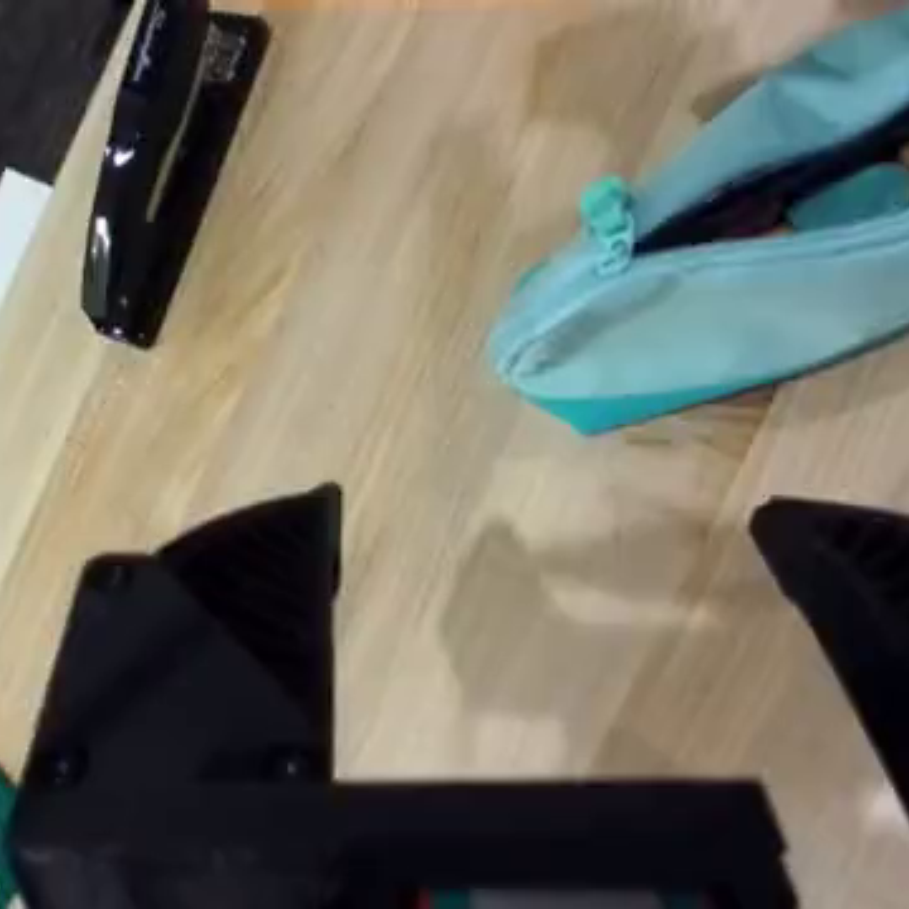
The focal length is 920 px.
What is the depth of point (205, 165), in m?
0.493
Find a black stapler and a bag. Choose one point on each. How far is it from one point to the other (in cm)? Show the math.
Black stapler: pixel (193, 61), depth ≈ 46.5 cm
Bag: pixel (642, 332), depth ≈ 32.9 cm
Offset across the image ≈ 24.0 cm
Depth offset = 46.5 − 32.9 = 13.6 cm
Distance = √(offset across the image² + depth offset²) = √(24.0² + 13.6²) = 27.6 cm
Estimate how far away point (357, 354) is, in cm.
44.7
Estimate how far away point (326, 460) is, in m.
0.446
